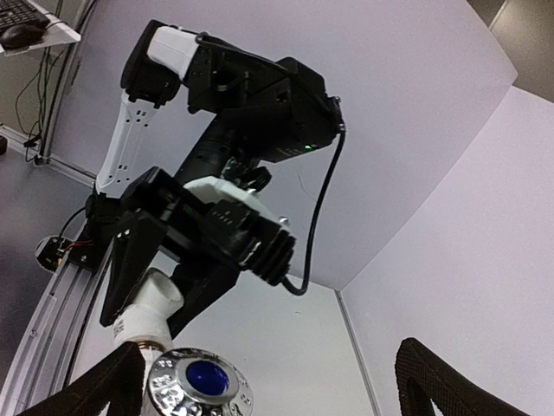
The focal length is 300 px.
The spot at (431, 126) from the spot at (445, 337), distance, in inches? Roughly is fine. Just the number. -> 23
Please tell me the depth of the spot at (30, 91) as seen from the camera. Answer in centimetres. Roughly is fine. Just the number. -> 58
